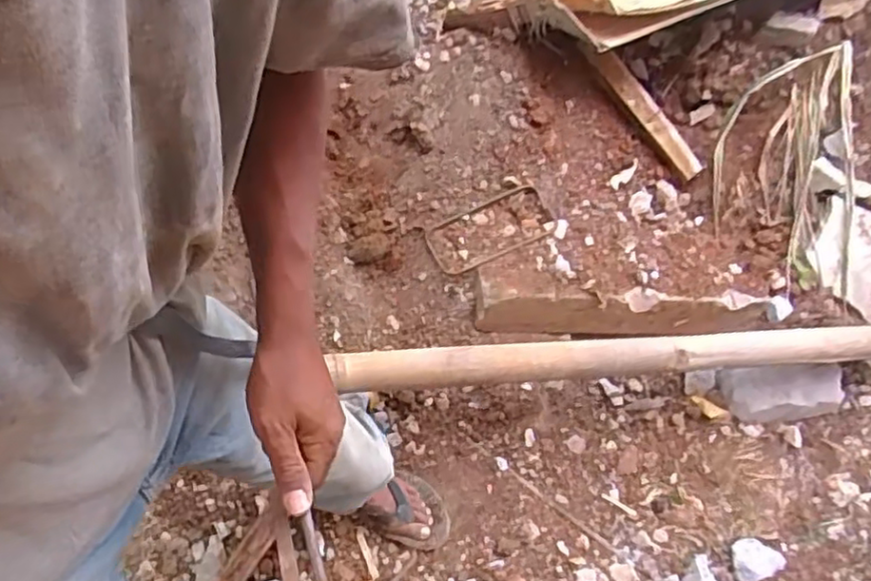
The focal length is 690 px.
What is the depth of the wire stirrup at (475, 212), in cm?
131.2
